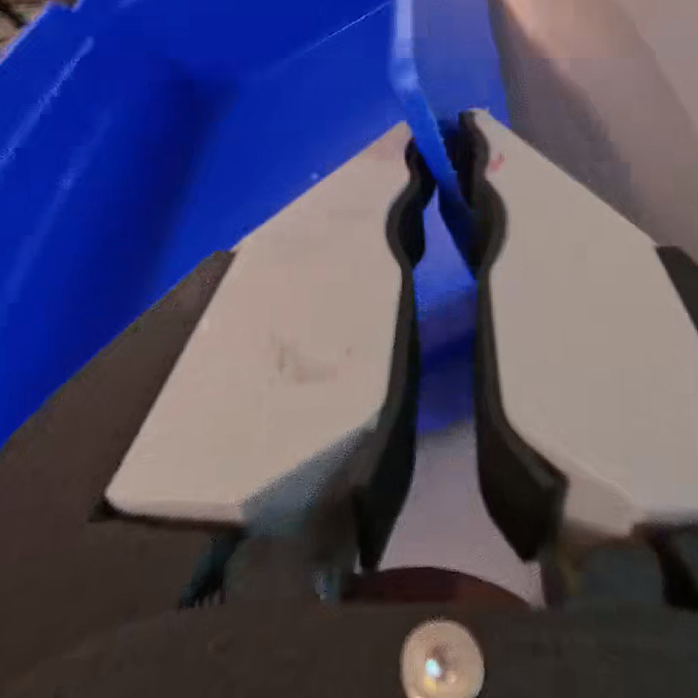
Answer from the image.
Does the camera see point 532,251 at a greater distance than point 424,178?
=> no
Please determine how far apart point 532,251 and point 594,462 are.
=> It comes to 32 millimetres.
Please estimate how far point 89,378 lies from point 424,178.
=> Somewhere around 65 millimetres.
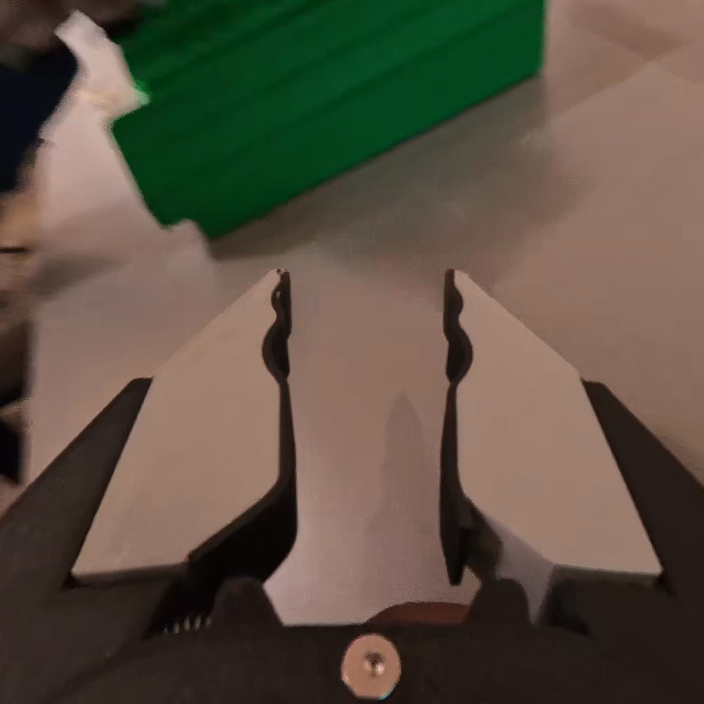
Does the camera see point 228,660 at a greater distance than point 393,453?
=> no
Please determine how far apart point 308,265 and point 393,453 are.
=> It comes to 136 millimetres.
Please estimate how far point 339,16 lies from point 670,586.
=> Somewhere around 291 millimetres.
